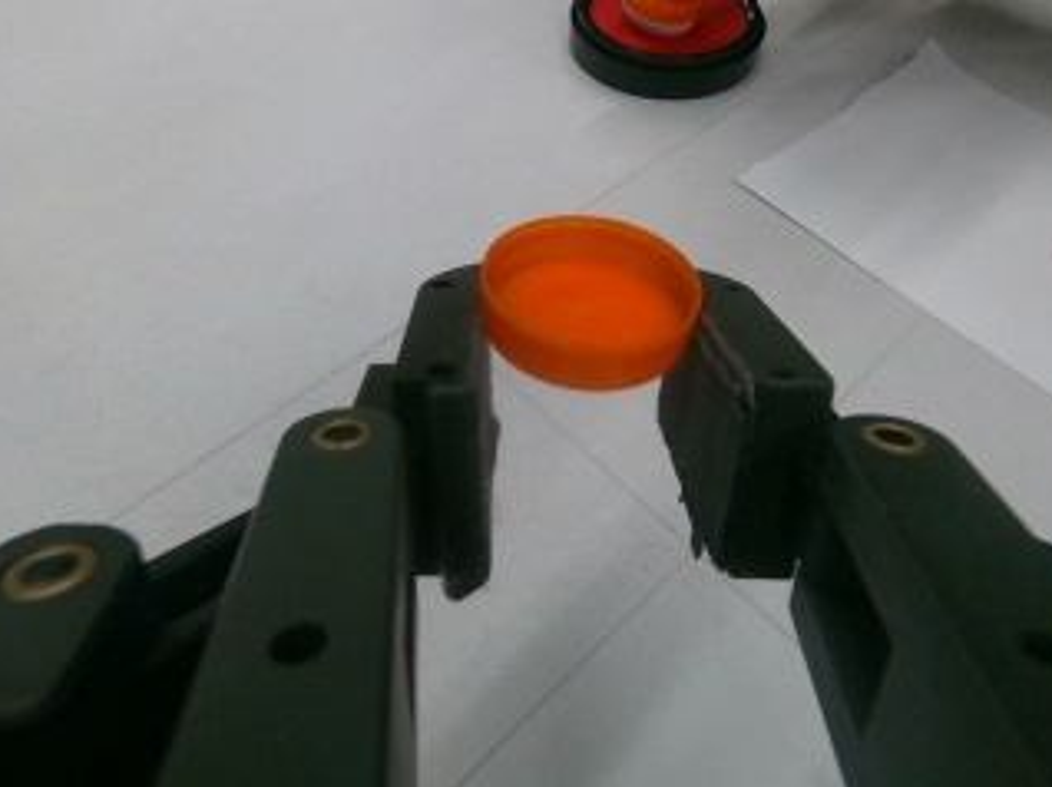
The distance from the camera to the paper sheet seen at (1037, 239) comes out to 210 millimetres.
The span of the shallow round orange plastic cap from edge to edge is 31 millimetres.
